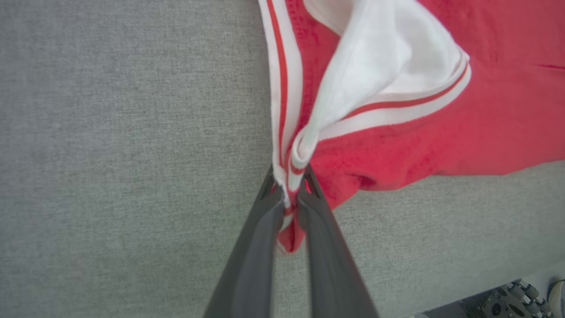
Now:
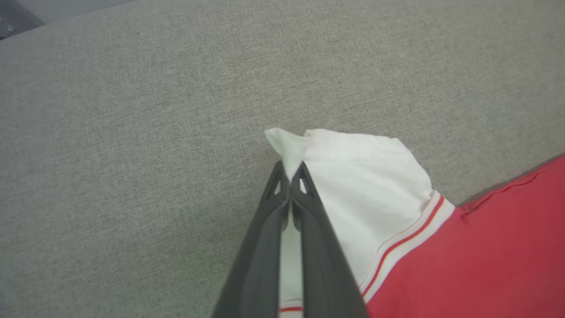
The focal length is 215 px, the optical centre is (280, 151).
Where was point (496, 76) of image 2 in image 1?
out of view
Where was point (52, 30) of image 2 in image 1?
out of view
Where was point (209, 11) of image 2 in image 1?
out of view
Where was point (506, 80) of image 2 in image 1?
out of view
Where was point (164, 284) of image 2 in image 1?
out of view
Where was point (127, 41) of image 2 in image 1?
out of view
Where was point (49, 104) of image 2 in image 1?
out of view
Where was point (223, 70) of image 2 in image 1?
out of view
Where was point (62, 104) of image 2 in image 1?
out of view
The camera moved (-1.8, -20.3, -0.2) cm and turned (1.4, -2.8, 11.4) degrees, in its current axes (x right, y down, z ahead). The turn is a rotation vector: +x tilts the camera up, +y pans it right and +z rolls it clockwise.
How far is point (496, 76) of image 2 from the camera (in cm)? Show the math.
In image 1: out of view, so can't triangulate
Estimated depth ≈ 18.1 cm
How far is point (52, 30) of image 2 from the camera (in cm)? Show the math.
In image 1: out of view, so can't triangulate
Estimated depth ≈ 16.7 cm
